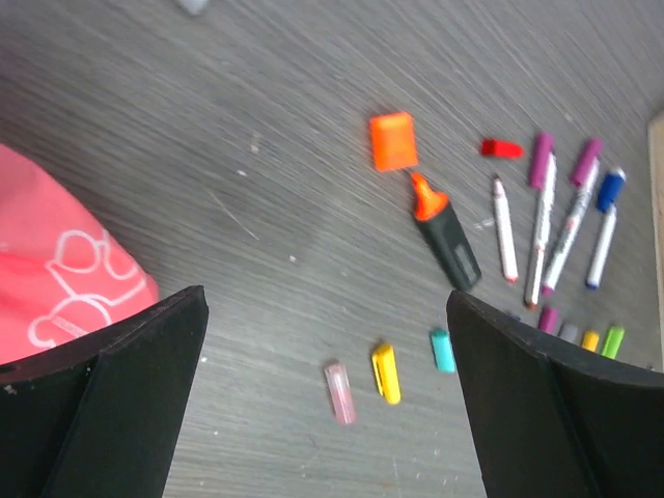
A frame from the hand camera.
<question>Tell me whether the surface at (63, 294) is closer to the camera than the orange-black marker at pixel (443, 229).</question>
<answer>yes</answer>
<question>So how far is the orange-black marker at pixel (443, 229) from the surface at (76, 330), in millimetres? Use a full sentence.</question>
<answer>The real-world distance between the orange-black marker at pixel (443, 229) and the surface at (76, 330) is approximately 210 mm.</answer>
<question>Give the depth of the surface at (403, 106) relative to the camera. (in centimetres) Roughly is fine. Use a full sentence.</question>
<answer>Looking through the camera, the surface at (403, 106) is about 25 cm away.</answer>
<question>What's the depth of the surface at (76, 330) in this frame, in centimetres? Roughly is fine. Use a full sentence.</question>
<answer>In camera coordinates, the surface at (76, 330) has a depth of 17 cm.</answer>
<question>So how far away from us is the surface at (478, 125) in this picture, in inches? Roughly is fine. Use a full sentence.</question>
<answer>The range from the camera to the surface at (478, 125) is 11 in.</answer>
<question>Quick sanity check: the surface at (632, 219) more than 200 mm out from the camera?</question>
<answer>yes</answer>
